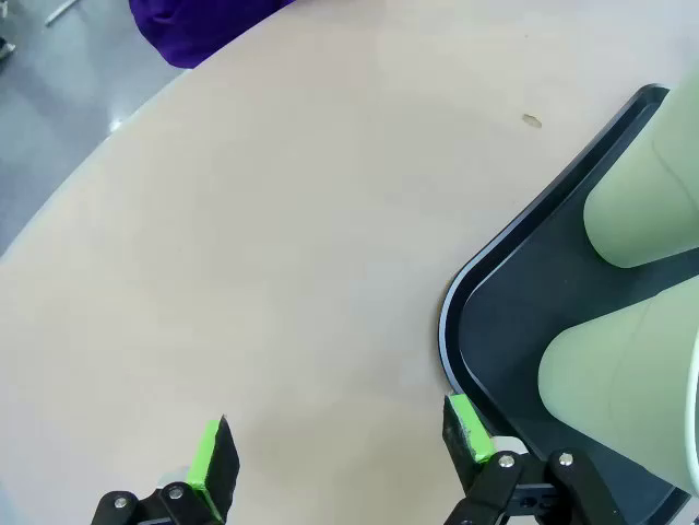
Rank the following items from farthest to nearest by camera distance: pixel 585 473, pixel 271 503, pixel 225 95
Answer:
pixel 225 95
pixel 271 503
pixel 585 473

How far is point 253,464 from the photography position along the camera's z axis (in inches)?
9.28

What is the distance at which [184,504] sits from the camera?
7.9cm

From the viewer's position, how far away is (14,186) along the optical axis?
1135 millimetres

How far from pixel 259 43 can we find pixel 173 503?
0.33 meters

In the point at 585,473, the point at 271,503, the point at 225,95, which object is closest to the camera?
the point at 585,473

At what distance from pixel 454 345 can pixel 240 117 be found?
0.22 metres

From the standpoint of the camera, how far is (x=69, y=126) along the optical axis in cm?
117.1

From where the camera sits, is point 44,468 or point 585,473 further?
point 44,468

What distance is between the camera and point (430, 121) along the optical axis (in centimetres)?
26.5

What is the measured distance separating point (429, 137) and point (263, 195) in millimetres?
123

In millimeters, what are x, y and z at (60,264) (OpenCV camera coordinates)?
(-243, -4, 279)

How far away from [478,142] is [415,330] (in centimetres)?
13.8

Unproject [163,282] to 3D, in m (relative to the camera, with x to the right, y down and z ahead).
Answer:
(-0.130, 0.010, 0.265)

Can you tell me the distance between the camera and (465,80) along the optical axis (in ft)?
0.88

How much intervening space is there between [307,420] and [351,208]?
140 mm

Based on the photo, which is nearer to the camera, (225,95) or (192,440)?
(192,440)

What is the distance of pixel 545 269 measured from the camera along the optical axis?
23.6 centimetres

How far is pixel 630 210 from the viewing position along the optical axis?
185mm

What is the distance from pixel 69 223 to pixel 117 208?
0.06 meters

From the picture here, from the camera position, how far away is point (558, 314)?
0.23 metres

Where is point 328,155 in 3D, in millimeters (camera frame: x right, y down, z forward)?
(-11, -79, 268)
